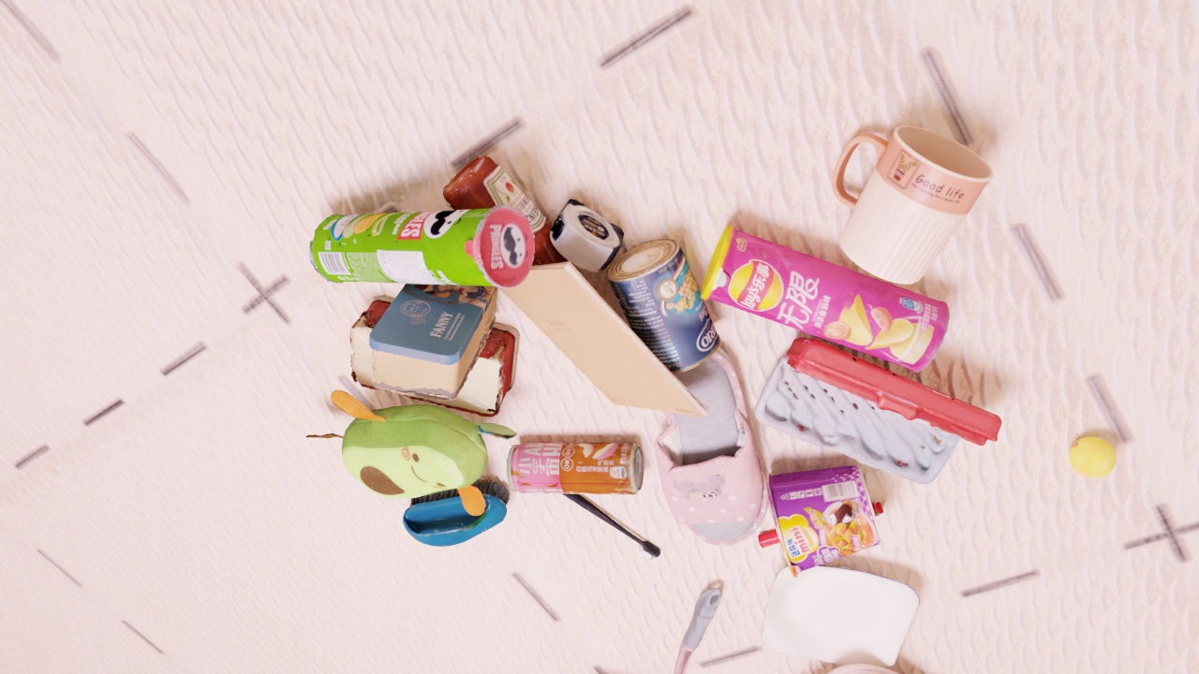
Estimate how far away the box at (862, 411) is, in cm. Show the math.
Edges: (786, 352), (994, 441)
Physical size ≈ 21.9 cm
Size in the image = √((994 − 786)² + (441 − 352)²) = 226 px
Focal length ≈ 860 px
Distance from the camera = focal length × physical size ÷ size in the image = 860 × 21.9 ÷ 226 = 83.3 cm
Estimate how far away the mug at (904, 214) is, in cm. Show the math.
Edges: (940, 134), (855, 264)
Physical size ≈ 13.1 cm
Size in the image = √((940 − 855)² + (264 − 134)²) = 155 px
Distance from the camera = focal length × physical size ÷ size in the image = 860 × 13.1 ÷ 155 = 72.7 cm
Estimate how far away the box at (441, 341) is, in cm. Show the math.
Edges: (369, 334), (488, 334)
Physical size ≈ 11.4 cm
Size in the image = 488 − 369 = 119 px
Distance from the camera = focal length × physical size ÷ size in the image = 860 × 11.4 ÷ 119 = 82.4 cm
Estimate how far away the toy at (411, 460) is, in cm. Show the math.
Edges: (307, 435), (482, 474)
Physical size ≈ 19.8 cm
Size in the image = √((482 − 307)² + (474 − 435)²) = 179 px
Distance from the camera = focal length × physical size ÷ size in the image = 860 × 19.8 ÷ 179 = 95.1 cm
